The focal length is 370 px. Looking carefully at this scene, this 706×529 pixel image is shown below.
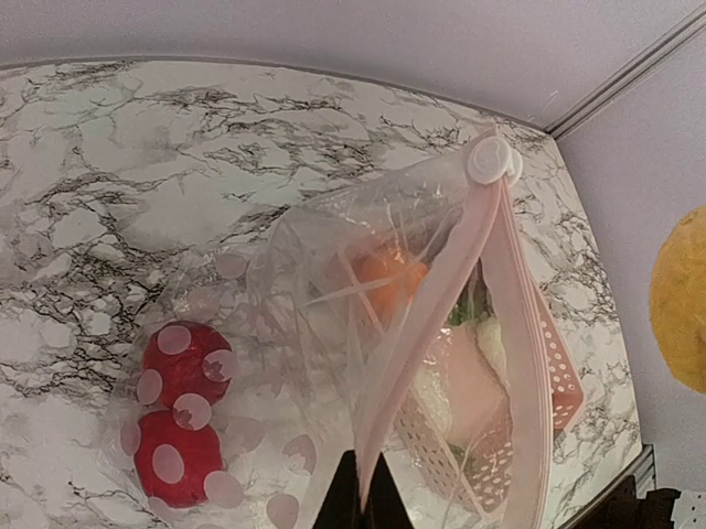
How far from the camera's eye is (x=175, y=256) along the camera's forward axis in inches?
12.67

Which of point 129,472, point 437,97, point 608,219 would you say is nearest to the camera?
point 129,472

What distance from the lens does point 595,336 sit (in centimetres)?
55.2

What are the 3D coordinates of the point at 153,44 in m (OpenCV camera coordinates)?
(-0.274, -0.302, 0.380)

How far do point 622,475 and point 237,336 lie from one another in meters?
0.679

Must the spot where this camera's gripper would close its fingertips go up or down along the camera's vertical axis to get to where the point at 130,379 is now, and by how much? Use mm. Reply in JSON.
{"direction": "down", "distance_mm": 40}

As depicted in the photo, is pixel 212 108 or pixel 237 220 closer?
pixel 237 220

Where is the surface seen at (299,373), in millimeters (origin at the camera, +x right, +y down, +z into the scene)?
(-58, 98, 349)

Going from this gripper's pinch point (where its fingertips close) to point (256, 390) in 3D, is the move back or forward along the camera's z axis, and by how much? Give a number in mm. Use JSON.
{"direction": "forward", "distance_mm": 232}

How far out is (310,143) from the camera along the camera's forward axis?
1.413ft

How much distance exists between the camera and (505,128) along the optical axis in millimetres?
641

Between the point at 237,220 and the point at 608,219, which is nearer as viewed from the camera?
the point at 237,220

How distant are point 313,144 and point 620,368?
0.653m

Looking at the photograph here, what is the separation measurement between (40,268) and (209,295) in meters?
0.173

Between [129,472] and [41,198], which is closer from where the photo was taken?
[129,472]

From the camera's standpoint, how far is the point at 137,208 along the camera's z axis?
0.319 meters

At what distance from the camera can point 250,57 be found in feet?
1.488

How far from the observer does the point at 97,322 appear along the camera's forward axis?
10.68 inches

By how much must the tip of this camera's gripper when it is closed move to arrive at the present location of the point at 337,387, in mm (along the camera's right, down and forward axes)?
(-23, 60, 258)

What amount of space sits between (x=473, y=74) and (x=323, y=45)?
266 mm

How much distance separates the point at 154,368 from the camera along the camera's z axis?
0.251 metres

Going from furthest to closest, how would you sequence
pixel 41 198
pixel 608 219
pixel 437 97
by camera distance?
pixel 608 219, pixel 437 97, pixel 41 198

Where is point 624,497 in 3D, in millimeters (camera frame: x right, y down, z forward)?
(454, 387, 444)

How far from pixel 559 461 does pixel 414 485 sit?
0.830 feet

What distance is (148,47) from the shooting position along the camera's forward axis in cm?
38.1

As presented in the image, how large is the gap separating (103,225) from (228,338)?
0.167m

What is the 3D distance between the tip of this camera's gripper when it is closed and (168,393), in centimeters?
21.0
